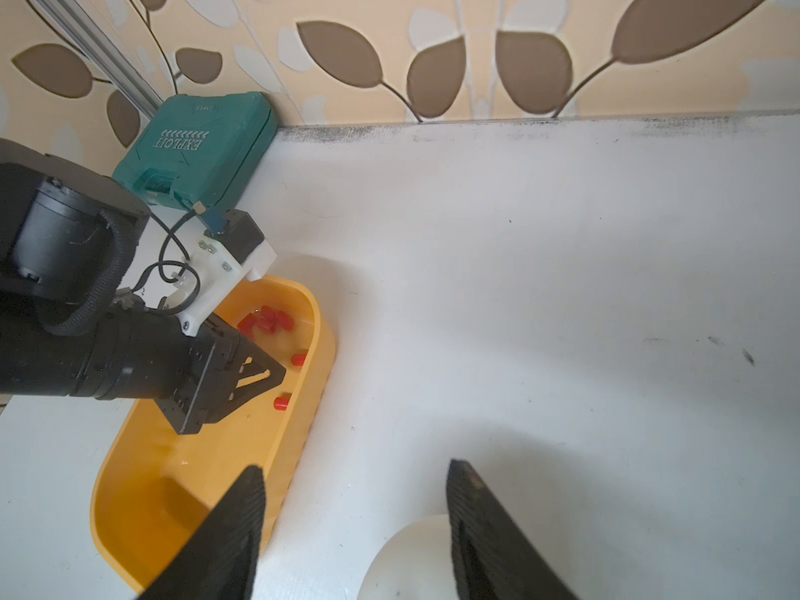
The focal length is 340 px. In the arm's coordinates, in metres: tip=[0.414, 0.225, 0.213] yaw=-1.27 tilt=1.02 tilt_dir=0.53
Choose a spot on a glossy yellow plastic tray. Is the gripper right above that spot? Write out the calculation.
Glossy yellow plastic tray: pixel (167, 476)
Where the gripper would land: (441, 494)
Offset right in the picture ≈ -0.272 m
Offset up in the picture ≈ 0.013 m
Picture right, in the arm's axes = (cos(yaw), sin(yaw)) = (cos(-1.27), sin(-1.27)) = (0.296, -0.955)
Picture up, in the arm's axes = (-sin(yaw), cos(yaw)) = (0.955, 0.296)
Move = offset right × picture right + offset up × picture up = -0.272 × (0.296, -0.955) + 0.013 × (0.955, 0.296) = (-0.068, 0.264) m
Goal = tip + move = (0.414, 0.225) + (-0.068, 0.264) = (0.346, 0.489) m
Length of the move = √((-0.068)² + 0.264²) = 0.273 m
Lined up (within 0.02 m)? 0.273 ≥ 0.02, so no
